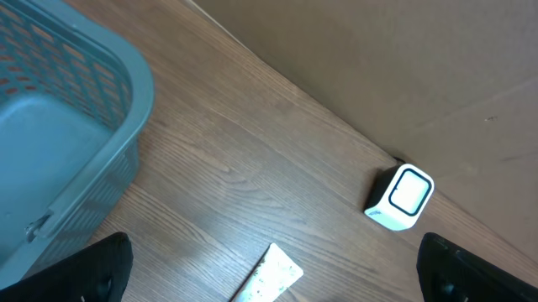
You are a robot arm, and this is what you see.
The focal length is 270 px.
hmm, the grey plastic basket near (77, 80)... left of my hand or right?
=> Left
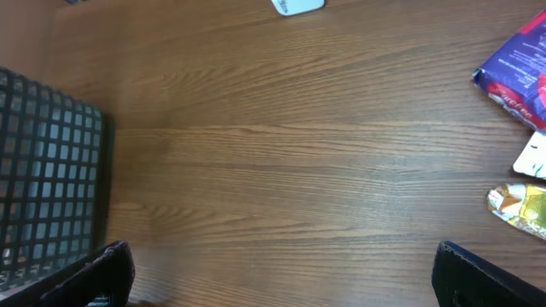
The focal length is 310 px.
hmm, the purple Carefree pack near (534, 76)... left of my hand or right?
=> Right
